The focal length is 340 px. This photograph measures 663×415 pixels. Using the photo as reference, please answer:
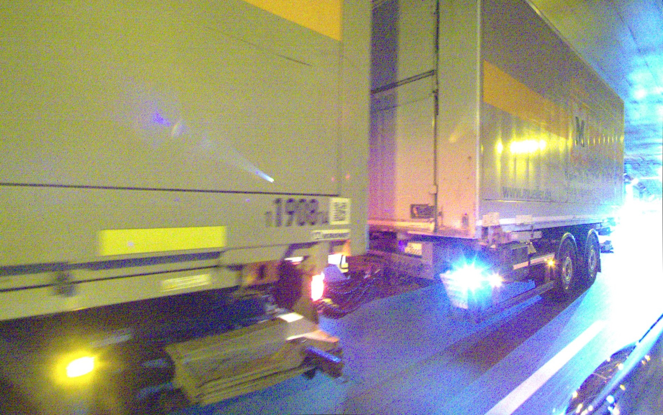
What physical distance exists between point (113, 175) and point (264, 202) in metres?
0.64

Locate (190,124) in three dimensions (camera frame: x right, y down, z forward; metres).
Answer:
(-0.57, -0.32, 1.44)

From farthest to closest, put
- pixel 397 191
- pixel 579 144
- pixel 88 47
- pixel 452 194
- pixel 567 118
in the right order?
pixel 579 144 → pixel 567 118 → pixel 397 191 → pixel 452 194 → pixel 88 47

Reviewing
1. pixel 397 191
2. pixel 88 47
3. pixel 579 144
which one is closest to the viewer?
pixel 88 47

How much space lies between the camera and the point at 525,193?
4.02 meters

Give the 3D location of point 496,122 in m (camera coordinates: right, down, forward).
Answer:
(1.72, -0.79, 3.50)

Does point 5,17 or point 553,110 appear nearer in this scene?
point 5,17

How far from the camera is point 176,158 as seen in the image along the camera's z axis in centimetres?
139

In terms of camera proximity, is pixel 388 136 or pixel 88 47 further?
pixel 388 136

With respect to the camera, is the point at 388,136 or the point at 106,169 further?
the point at 388,136

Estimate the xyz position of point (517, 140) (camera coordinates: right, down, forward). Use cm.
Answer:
(215, -69, 388)

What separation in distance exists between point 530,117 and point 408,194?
1848 millimetres

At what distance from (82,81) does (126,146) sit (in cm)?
29

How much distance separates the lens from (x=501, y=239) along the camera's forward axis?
12.4 feet

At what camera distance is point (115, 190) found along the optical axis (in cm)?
123

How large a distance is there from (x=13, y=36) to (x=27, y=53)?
55mm

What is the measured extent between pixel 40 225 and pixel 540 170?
4.87 meters

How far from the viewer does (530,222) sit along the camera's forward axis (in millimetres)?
4074

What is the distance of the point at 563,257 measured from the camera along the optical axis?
489 centimetres

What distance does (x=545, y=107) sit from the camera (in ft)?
14.5

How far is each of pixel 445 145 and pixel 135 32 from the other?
2995 mm

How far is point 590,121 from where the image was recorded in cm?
599

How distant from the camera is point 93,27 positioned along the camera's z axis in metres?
1.18
